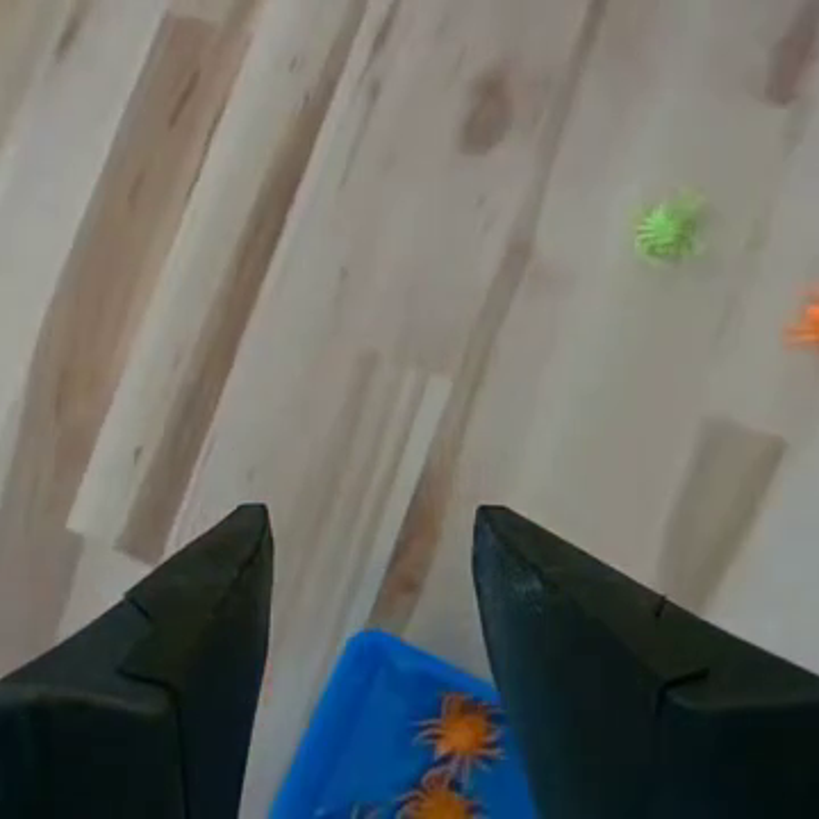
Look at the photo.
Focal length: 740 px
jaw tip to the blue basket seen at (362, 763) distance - 0.208 m
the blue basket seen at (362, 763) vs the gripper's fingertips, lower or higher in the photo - lower
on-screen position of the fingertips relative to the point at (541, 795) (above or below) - above
